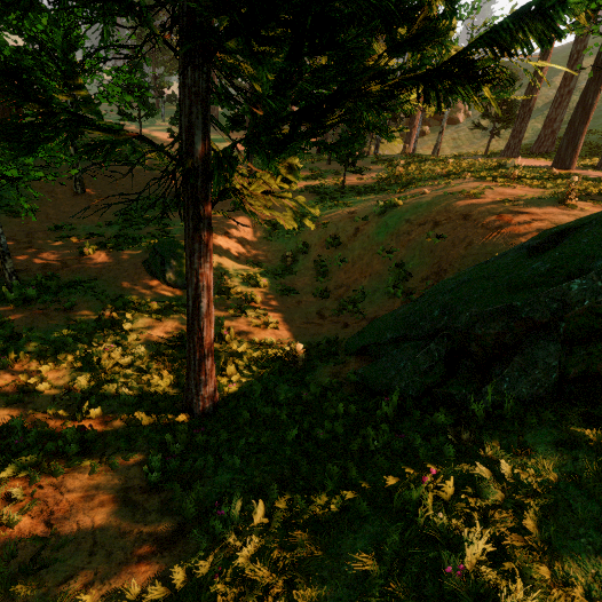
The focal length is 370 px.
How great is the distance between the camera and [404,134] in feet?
164

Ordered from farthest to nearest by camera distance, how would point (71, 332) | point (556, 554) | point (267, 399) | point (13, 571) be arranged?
point (71, 332) → point (267, 399) → point (13, 571) → point (556, 554)

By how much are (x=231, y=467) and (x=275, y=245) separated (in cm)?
1107

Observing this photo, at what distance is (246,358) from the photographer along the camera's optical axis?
29.4 feet

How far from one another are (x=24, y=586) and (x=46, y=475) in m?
1.80

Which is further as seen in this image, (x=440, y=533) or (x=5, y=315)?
(x=5, y=315)

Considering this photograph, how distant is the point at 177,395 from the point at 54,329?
3.67 meters

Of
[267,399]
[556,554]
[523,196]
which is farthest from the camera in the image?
[523,196]

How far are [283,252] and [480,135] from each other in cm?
3820

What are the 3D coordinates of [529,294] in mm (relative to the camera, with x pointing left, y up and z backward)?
(-2903, 77, -4457)

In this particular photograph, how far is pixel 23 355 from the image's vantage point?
7.68 metres

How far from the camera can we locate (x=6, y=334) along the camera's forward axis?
8351 mm

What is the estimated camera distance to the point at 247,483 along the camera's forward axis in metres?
5.13

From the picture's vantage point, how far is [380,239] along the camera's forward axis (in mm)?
12127

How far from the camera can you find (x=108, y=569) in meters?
4.18

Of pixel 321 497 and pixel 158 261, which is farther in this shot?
pixel 158 261

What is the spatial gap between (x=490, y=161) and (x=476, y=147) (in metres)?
18.9

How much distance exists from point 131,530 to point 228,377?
12.6ft

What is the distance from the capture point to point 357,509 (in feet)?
13.3

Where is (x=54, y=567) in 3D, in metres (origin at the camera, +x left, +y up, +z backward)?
(2.81, -3.05, -4.28)

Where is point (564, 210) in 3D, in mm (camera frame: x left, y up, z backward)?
(-7174, 2460, -9561)

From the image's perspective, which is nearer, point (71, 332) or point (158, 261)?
point (71, 332)

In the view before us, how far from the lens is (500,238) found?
29.1 feet
